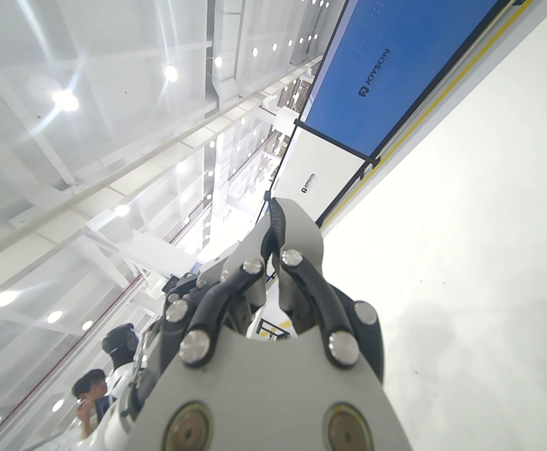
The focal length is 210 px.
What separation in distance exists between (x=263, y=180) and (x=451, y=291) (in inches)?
416.85

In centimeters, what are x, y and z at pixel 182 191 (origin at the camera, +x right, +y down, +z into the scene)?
(-445.6, -111.4, 900.6)

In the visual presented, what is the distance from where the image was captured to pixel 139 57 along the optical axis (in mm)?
6577

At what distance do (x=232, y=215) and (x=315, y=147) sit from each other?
8.366 meters

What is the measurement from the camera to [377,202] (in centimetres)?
42.9

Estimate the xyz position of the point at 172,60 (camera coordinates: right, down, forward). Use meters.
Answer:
(-4.143, -6.159, 7.517)

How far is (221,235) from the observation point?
396.33 inches

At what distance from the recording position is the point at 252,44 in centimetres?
936.4

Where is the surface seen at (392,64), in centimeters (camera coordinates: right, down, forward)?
(110.4, -145.5, 185.0)

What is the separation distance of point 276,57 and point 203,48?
172.21 inches

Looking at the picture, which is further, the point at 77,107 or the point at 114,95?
the point at 114,95

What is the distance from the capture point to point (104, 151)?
266.06 inches

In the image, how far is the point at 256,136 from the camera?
1074.9 centimetres

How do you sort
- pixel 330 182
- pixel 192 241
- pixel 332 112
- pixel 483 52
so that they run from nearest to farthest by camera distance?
pixel 483 52
pixel 332 112
pixel 330 182
pixel 192 241

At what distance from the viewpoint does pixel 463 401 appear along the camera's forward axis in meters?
0.142

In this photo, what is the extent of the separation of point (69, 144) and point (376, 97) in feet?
27.855

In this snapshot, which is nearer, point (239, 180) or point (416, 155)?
point (416, 155)

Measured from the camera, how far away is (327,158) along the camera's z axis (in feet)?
8.366

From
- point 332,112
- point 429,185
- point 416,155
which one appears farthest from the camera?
point 332,112

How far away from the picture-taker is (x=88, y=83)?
5.702 meters

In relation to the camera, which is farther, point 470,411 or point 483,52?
point 483,52

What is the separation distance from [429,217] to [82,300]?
10.959 meters

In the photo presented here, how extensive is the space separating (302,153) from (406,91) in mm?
1227
